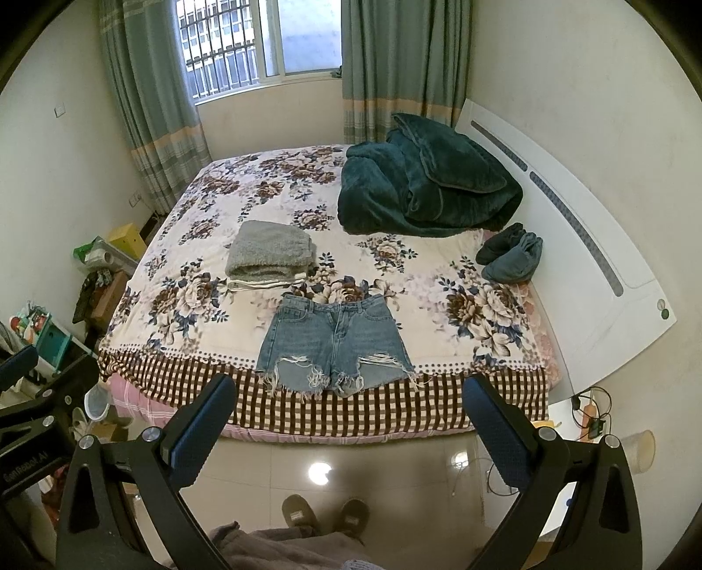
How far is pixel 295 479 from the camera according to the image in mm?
959

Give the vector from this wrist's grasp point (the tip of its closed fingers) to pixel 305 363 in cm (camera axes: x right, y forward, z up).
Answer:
(-13.1, 65.2, -16.0)

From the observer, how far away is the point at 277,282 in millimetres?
947

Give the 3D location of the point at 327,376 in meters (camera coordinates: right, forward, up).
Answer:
(-0.060, 0.740, -0.224)

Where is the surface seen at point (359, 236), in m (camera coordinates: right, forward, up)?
(0.044, 1.130, 0.258)

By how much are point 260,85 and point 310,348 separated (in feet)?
6.53

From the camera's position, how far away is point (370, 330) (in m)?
0.84

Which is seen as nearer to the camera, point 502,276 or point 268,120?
point 502,276

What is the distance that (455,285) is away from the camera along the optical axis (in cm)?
96.9

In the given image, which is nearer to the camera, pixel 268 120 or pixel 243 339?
pixel 243 339

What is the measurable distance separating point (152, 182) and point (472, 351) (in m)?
2.76

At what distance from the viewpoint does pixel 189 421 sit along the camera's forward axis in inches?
3.12

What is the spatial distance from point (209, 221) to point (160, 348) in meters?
0.73

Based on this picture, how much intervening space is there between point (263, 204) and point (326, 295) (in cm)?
69.7

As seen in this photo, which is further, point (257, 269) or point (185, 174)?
point (185, 174)

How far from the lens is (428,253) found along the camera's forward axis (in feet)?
3.50

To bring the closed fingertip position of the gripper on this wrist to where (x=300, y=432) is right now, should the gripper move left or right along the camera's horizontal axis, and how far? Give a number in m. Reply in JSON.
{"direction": "left", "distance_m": 0.140}

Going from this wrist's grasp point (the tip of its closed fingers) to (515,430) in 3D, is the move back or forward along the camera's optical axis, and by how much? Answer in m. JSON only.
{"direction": "back", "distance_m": 0.055}

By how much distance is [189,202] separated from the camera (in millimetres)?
1414

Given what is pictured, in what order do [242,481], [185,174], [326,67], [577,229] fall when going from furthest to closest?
[185,174]
[326,67]
[242,481]
[577,229]

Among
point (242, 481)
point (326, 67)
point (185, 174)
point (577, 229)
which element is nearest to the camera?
point (577, 229)

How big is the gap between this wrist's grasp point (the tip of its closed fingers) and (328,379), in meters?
0.64

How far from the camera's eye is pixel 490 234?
114.6cm

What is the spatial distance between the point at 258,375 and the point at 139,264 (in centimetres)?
102.6

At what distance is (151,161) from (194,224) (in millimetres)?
1287

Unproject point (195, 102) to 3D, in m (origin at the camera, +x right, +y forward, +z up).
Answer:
(-1.265, 1.508, 1.607)

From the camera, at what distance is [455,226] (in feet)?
3.62
